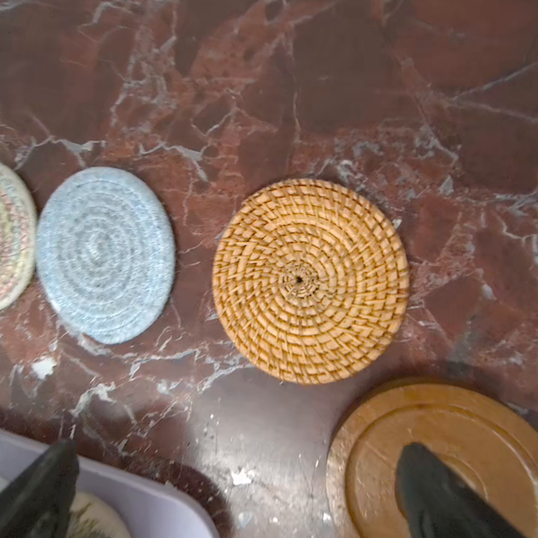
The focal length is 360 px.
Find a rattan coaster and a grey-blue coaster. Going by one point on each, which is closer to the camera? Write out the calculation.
Rattan coaster: at (310, 263), depth ≈ 19.8 cm
Grey-blue coaster: at (106, 241), depth ≈ 23.6 cm
Depths: 19.8 < 23.6
Closer to the camera: rattan coaster
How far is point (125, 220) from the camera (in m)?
0.231
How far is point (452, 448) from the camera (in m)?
0.175
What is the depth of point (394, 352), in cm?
19.1
